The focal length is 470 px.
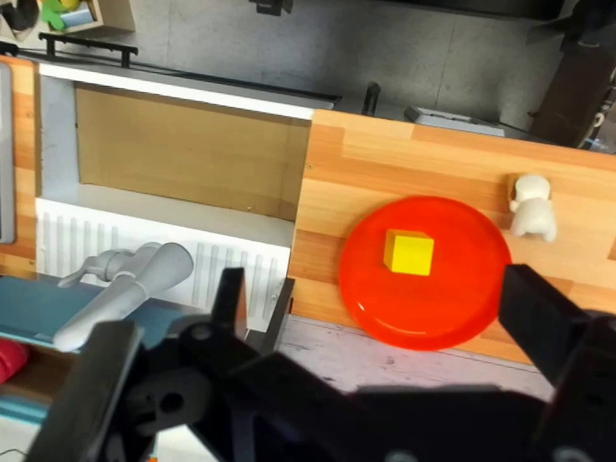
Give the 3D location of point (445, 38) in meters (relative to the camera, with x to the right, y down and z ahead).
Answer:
(0.298, -0.419, 1.032)

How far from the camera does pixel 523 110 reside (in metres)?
1.052

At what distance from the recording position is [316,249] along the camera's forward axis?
557 millimetres

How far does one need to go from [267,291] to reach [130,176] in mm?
265

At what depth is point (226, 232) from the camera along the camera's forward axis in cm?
58.4

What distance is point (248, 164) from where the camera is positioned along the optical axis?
632 mm

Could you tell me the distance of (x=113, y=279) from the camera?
1.719 feet

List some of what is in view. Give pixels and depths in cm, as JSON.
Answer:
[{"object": "block", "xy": [411, 255], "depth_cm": 50.6}, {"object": "plate", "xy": [449, 305], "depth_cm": 54.7}]

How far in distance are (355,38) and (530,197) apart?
714 millimetres

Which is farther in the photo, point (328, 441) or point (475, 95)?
point (475, 95)

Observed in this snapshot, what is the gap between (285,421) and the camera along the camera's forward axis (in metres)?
0.081

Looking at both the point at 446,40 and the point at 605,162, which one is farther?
the point at 446,40

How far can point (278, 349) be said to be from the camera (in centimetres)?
54.2

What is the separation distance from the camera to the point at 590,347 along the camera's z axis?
11.1 centimetres

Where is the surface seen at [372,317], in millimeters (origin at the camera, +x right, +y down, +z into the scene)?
(77, 103, 564)

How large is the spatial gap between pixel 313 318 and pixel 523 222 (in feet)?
0.870

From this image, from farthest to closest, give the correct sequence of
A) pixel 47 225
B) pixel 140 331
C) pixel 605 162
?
1. pixel 47 225
2. pixel 605 162
3. pixel 140 331

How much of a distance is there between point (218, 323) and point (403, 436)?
2.26 inches
